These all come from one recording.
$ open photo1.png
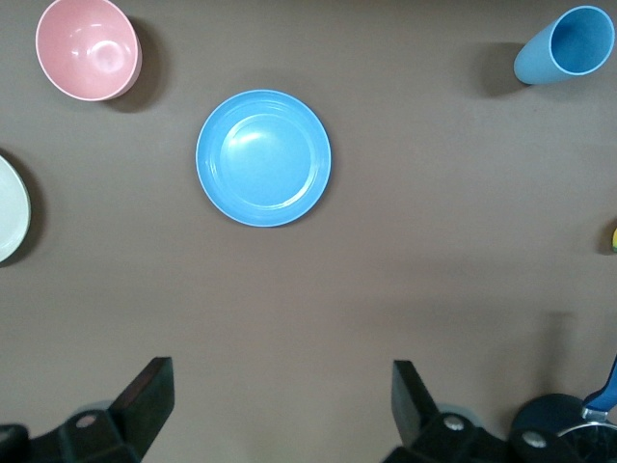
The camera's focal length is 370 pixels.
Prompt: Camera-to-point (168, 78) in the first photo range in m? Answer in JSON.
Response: {"estimate_m": 0.553}

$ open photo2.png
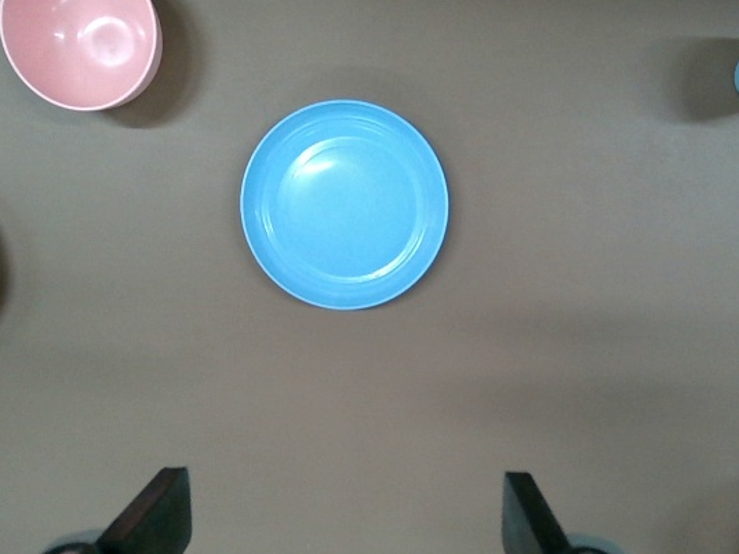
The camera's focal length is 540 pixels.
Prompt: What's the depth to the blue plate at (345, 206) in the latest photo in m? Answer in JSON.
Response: {"estimate_m": 0.532}

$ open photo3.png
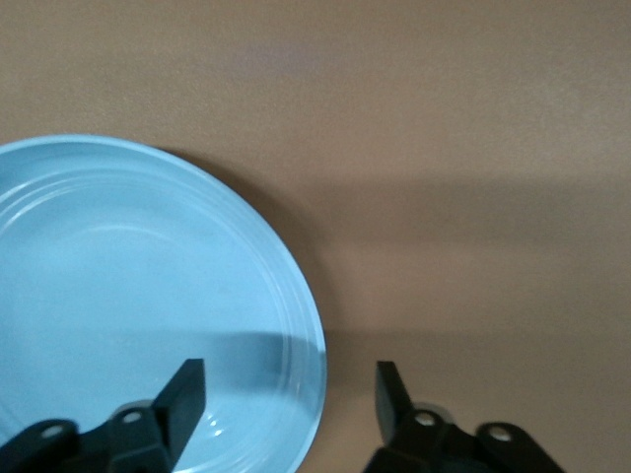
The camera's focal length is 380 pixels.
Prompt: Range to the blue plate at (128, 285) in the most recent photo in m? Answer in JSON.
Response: {"estimate_m": 0.178}

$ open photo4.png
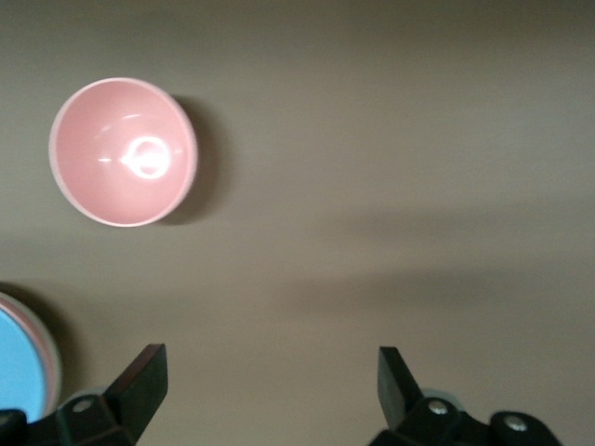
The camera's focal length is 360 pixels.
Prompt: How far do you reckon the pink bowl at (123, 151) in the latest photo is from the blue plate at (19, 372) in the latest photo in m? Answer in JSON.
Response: {"estimate_m": 0.276}

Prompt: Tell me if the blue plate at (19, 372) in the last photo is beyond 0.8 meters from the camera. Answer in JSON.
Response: {"estimate": false}

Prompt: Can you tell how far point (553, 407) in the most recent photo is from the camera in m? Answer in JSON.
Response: {"estimate_m": 0.398}

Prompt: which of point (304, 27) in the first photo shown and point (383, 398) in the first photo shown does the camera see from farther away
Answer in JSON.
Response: {"estimate": "point (383, 398) in the first photo shown"}

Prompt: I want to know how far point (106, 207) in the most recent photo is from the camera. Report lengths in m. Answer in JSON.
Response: {"estimate_m": 0.355}

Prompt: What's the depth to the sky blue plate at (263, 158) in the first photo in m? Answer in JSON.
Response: {"estimate_m": 0.566}

